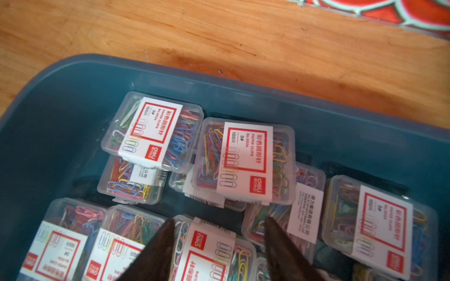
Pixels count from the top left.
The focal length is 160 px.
### Current distance from fingertips to the storage box @ <73, 79> in cm?
approximately 16 centimetres

